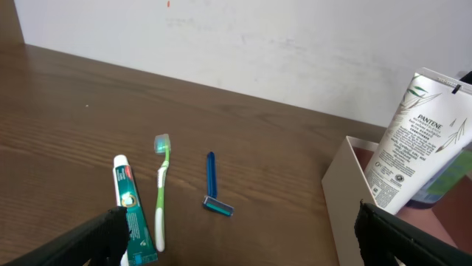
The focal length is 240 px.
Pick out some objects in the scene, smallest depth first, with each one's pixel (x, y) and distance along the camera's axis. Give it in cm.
1. white Pantene tube: [431, 123]; 22.5 cm
2. green toothpaste tube: [140, 250]; 23.2 cm
3. blue razor: [210, 202]; 29.9 cm
4. white box: [344, 184]; 30.8 cm
5. green white toothbrush: [162, 142]; 36.7 cm

